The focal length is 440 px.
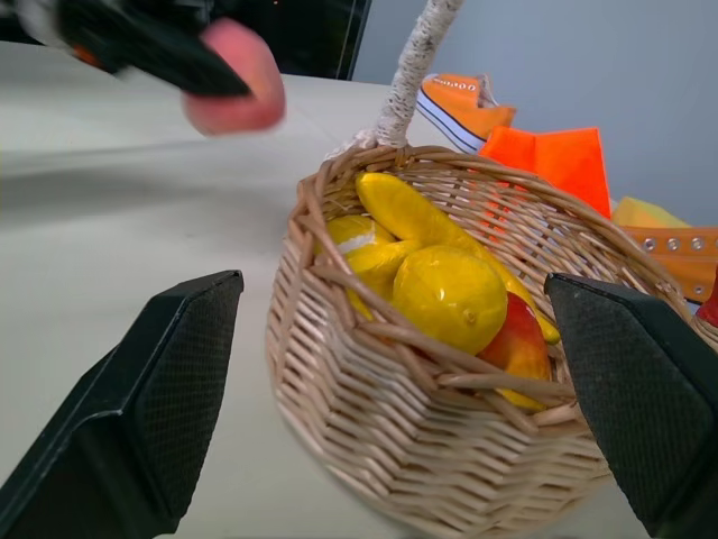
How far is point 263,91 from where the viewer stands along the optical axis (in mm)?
254

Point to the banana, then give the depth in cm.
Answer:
[410, 212], 27.1 cm

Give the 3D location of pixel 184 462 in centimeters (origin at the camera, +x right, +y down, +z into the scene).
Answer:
(-2.6, 3.0, 6.8)

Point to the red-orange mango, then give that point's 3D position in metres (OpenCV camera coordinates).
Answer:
[517,349], at (0.083, 0.041, 0.222)

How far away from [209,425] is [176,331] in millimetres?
21

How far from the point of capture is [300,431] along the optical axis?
20.7cm

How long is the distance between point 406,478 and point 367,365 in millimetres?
56

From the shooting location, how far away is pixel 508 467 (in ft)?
0.525

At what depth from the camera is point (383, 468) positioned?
0.593 ft

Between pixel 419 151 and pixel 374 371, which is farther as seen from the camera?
pixel 419 151

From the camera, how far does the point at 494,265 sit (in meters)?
0.276

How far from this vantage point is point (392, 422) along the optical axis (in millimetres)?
168

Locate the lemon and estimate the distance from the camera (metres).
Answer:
[450,298], 0.187 metres

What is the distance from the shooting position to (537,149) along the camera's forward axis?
0.496 m

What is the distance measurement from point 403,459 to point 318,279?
77 millimetres

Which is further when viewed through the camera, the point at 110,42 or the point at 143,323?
the point at 110,42

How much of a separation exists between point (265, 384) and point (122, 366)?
17.9cm

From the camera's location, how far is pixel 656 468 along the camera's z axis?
6.5cm

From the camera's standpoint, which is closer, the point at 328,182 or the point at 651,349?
the point at 651,349

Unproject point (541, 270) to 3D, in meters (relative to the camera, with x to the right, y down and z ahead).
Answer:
(0.123, 0.001, 0.286)
